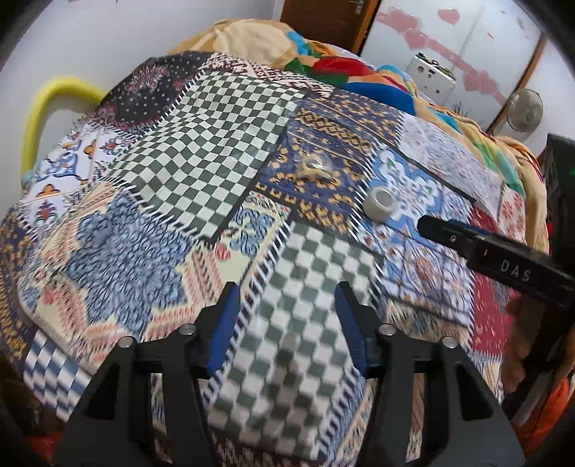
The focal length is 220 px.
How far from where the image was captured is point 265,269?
0.189 metres

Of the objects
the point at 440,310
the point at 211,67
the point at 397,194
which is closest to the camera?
the point at 440,310

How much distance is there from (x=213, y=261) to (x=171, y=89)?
31.9cm

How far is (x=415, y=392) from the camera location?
14.6 centimetres

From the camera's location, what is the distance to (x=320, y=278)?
0.635ft

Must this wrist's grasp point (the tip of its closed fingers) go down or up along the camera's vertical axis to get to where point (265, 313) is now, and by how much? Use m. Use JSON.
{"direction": "down", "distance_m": 0.031}

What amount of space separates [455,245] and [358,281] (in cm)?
9.9

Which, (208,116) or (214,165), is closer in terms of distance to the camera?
(214,165)

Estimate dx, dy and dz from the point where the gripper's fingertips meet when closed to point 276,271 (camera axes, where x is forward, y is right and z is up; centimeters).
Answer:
(5.9, -1.0, 0.0)

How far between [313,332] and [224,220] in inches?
5.18

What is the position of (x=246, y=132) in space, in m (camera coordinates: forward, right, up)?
(0.265, -0.054, 0.129)

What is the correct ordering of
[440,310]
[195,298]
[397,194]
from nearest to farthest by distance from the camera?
[195,298]
[440,310]
[397,194]

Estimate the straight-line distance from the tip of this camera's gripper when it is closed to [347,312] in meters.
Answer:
0.044

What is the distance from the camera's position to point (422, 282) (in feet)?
0.688

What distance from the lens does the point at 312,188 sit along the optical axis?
0.808 ft

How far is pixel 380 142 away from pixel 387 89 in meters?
0.154

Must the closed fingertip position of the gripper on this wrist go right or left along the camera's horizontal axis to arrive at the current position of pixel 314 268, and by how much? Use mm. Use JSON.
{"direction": "right", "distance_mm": 25}

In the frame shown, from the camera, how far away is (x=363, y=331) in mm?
80

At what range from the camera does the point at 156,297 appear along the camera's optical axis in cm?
15.8

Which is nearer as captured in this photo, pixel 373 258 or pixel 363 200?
pixel 373 258

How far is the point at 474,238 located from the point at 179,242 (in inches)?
9.35

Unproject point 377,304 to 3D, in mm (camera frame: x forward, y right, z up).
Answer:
(189, 85, -69)

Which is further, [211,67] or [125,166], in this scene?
[211,67]

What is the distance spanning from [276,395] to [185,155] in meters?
0.268

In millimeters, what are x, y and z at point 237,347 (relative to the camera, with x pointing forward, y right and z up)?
(150, -39, -90)

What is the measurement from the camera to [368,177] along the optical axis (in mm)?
262

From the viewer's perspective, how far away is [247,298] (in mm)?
173
